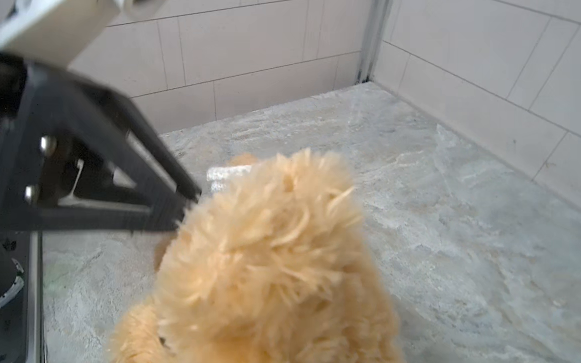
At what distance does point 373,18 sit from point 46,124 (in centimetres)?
78.6

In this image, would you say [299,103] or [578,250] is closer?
[578,250]

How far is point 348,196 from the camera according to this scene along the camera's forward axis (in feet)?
0.28

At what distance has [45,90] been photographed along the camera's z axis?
119mm

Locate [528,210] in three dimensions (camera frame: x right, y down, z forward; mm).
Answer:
(330, 40, 547)

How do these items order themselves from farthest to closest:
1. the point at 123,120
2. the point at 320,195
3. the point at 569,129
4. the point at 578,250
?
the point at 569,129, the point at 578,250, the point at 123,120, the point at 320,195

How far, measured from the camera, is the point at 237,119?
26.02 inches

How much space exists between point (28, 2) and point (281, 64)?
24.96 inches

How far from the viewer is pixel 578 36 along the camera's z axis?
0.55m

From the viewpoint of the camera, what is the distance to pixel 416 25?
0.74 meters

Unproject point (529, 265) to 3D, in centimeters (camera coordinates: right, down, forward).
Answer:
(28.8, 9.9, 47.1)

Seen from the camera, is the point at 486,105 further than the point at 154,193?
Yes

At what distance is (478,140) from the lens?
687 millimetres

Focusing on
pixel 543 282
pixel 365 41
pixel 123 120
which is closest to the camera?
pixel 123 120

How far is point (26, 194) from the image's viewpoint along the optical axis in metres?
0.12

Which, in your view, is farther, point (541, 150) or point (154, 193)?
point (541, 150)

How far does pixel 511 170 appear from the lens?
61.6cm

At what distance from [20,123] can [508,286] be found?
502 mm

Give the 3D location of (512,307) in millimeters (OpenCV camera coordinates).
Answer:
(243, 134, 423)

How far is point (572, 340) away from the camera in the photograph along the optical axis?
0.40 m

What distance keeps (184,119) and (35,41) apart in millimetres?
572

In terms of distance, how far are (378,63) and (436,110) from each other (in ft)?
0.59

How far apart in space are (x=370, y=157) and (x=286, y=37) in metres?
0.31
